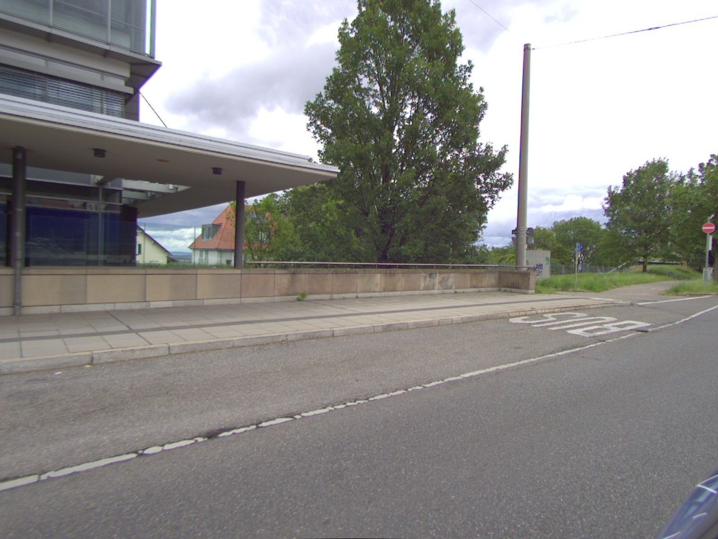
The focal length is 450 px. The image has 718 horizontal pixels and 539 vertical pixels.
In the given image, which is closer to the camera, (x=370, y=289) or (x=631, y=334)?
(x=631, y=334)

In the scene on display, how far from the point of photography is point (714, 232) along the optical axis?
2903 centimetres

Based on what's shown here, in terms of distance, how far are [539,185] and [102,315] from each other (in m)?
18.9

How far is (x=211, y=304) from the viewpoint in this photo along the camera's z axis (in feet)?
36.1

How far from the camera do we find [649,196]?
162 ft

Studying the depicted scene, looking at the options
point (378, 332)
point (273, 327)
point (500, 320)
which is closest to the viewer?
point (273, 327)

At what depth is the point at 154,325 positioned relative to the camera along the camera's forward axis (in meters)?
7.92

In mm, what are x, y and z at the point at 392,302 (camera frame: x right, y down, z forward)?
(964, 918, 12922)

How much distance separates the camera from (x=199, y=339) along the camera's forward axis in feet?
22.9

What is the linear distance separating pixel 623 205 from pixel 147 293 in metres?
56.0

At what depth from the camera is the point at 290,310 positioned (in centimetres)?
1048

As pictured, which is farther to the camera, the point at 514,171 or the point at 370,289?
the point at 514,171

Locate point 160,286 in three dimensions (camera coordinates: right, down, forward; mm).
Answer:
(-4678, 380, 10430)

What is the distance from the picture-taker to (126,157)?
932 centimetres

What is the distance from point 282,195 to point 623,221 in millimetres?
51592

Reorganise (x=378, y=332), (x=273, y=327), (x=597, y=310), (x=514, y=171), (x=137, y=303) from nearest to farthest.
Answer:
1. (x=273, y=327)
2. (x=378, y=332)
3. (x=137, y=303)
4. (x=597, y=310)
5. (x=514, y=171)

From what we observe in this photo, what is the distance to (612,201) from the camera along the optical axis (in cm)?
5502

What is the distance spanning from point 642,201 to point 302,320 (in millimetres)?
53724

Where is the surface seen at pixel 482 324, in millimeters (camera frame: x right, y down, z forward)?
(2920, 1248, 10584)

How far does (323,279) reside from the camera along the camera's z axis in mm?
13420

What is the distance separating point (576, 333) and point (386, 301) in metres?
5.19

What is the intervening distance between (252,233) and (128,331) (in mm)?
31514

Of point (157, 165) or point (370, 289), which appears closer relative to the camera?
point (157, 165)
